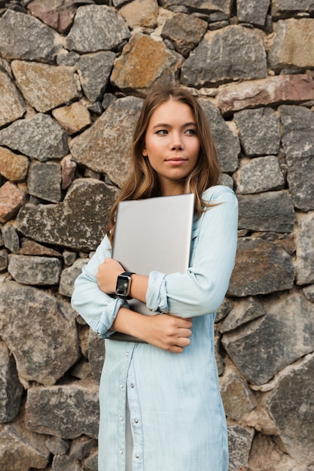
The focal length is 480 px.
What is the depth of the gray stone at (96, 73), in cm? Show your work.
Endpoints: (106, 51), (91, 102)
Real span ≈ 25.3 cm
Span in pixels = √((106 - 91)² + (102 - 51)²) = 53 px
Distance = focal length × real span / span in pixels = 480 × 25.3 / 53 = 229.1 cm
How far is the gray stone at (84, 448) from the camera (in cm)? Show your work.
Endpoints: (86, 437), (77, 459)
Real span ≈ 11.4 cm
Span in pixels = √((86 - 77)² + (459 - 437)²) = 24 px
Distance = focal length × real span / span in pixels = 480 × 11.4 / 24 = 228.0 cm
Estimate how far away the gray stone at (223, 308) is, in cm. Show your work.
Endpoints: (230, 299), (216, 323)
Real span ≈ 12.6 cm
Span in pixels = √((230 - 216)² + (323 - 299)²) = 28 px
Distance = focal length × real span / span in pixels = 480 × 12.6 / 28 = 216.0 cm
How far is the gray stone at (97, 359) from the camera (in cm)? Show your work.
Endpoints: (96, 333), (96, 381)
Real span ≈ 22.4 cm
Span in pixels = 381 - 333 = 48 px
Distance = focal length × real span / span in pixels = 480 × 22.4 / 48 = 224.0 cm
